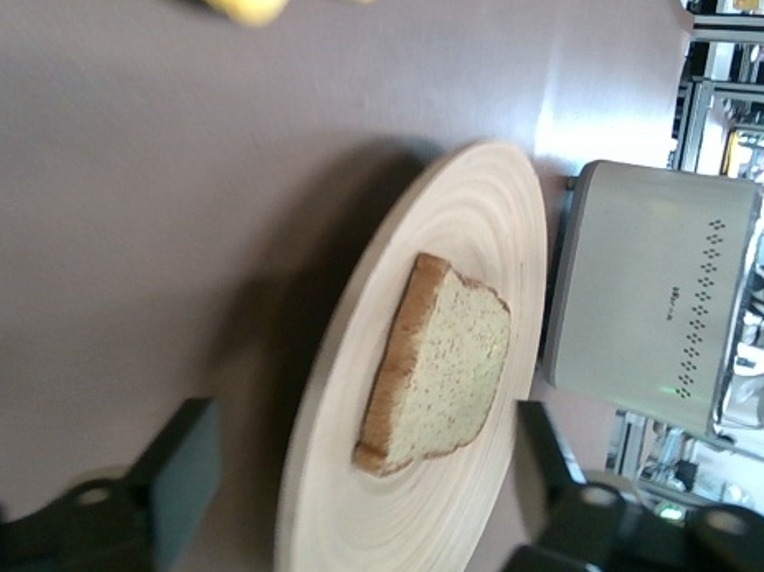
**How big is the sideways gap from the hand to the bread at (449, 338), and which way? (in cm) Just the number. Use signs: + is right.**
3.1

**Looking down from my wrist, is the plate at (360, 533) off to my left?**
yes

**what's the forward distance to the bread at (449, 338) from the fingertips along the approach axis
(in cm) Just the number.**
13.2

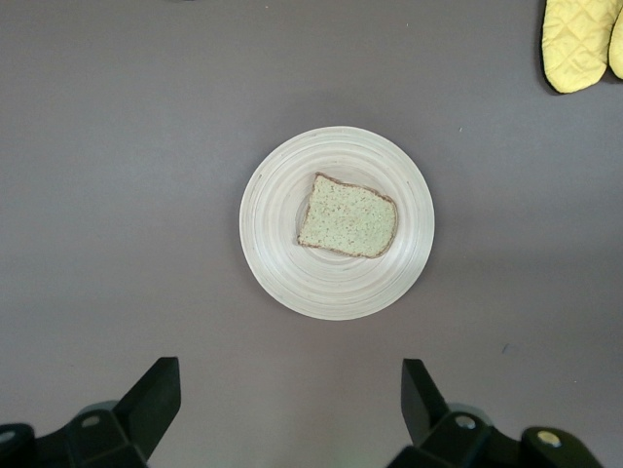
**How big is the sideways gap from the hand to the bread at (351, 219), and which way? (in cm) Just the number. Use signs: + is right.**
6.8

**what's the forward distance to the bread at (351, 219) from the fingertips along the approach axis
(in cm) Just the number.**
43.2

